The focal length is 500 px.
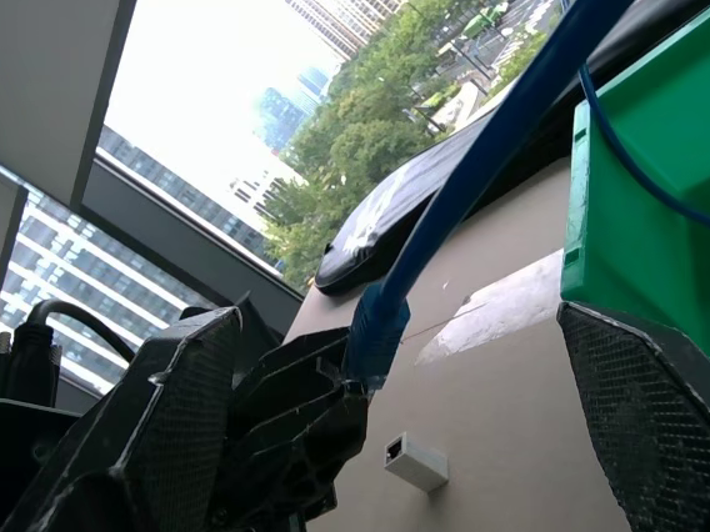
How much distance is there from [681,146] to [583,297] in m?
0.165

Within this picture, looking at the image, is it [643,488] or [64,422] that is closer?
[643,488]

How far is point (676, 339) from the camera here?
72 mm

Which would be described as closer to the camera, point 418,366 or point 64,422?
point 64,422

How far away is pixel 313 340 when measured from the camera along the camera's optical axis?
136 mm

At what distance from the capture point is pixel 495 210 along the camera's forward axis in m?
0.483

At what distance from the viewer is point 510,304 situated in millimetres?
366

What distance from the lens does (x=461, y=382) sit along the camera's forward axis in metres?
0.356

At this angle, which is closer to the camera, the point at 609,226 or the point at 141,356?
the point at 141,356

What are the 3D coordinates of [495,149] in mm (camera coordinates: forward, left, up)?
(68, -19, 16)

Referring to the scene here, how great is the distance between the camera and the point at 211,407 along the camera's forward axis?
8.4cm

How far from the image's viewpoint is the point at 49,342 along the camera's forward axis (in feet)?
0.532

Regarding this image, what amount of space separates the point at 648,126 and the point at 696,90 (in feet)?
0.093

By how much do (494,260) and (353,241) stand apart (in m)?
0.370

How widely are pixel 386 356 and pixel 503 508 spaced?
20.6 centimetres

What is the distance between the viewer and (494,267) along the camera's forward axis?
0.417 meters

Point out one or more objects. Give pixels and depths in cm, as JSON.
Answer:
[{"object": "white coupler", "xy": [415, 462], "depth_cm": 30.7}]

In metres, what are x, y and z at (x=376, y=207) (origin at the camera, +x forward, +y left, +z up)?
(0.790, -0.035, 0.093)
